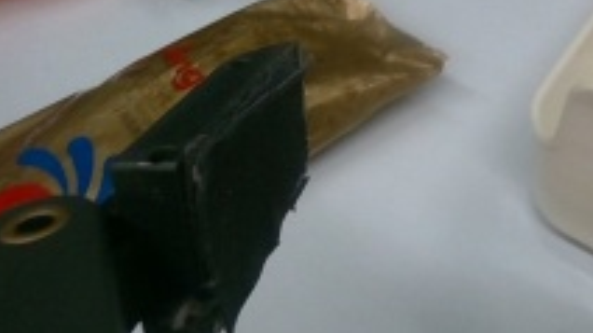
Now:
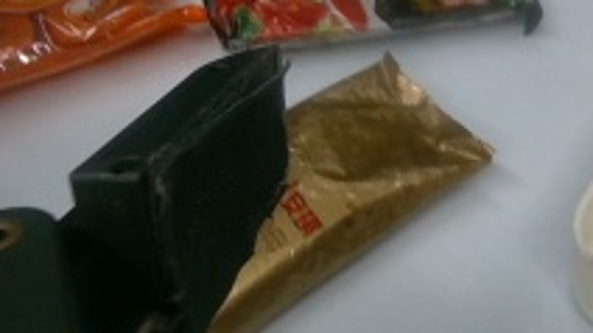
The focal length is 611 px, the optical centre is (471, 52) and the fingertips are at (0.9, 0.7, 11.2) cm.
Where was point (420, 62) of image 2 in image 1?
out of view
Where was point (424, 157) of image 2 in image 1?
[369, 66]
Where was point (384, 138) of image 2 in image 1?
[325, 48]
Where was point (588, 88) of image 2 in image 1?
[548, 4]
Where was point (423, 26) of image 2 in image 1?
out of view
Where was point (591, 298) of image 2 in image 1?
[553, 196]
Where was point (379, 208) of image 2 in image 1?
[318, 114]
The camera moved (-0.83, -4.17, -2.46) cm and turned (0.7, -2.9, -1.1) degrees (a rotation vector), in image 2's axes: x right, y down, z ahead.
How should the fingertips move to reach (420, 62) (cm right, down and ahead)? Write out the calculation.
Same point in image 1: out of view, so can't triangulate
Estimated depth ≈ 37.1 cm
Right of the camera = (x - centre x) · depth / focal length = (420 - 471) · 37.1 / 611 = -3.1 cm
Down from the camera = (y - centre y) · depth / focal length = (62 - 52) · 37.1 / 611 = 0.6 cm
From the fingertips = (right, down, depth) - fingertips = (-3.1, 0.6, 37.1) - (0.9, 0.7, 11.2) = (-4.0, -0.1, 25.9) cm
Between the fingers? no
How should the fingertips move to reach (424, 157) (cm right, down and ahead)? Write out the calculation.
Same point in image 1: (369, 66)
Lens distortion: small
With the camera's turn undone = (369, 66) rotated by (-0.7, 2.9, 1.1) degrees = (400, 72)
Parallax in y = 72 - 157 = -85 px
Pixels from centre = 72 - 52 = 20 px
Depth = (focal length · move down - pixels from centre · move ahead) / parallax = (611 · (-4.17) - 20 · (-2.46)) / (-85) = (-2547.87 - (-49.2)) / (-85) = -2498.67 / (-85) = 29.4 cm
Right of the camera = (x - centre x) · depth / focal length = (424 - 471) · 29.4 / 611 = -2.3 cm
Down from the camera = (y - centre y) · depth / focal length = (157 - 52) · 29.4 / 611 = 5.1 cm
From the fingertips = (right, down, depth) - fingertips = (-2.3, 5.1, 29.4) - (0.9, 0.7, 11.2) = (-3.2, 4.4, 18.2) cm
Between the fingers? no
